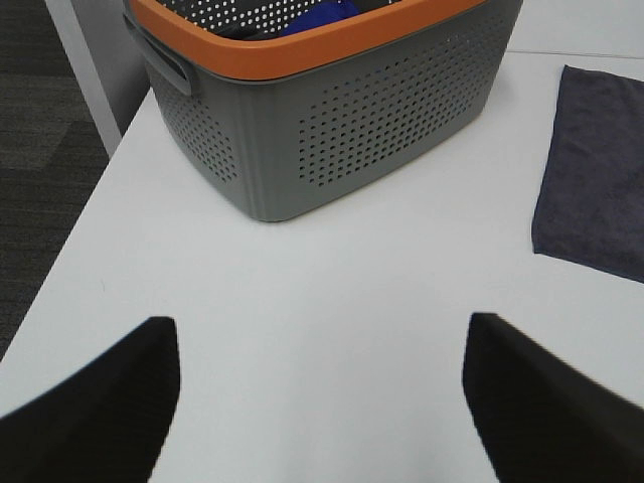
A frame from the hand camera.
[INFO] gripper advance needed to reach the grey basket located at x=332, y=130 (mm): 317
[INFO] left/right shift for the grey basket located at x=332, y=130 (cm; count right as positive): 1.5
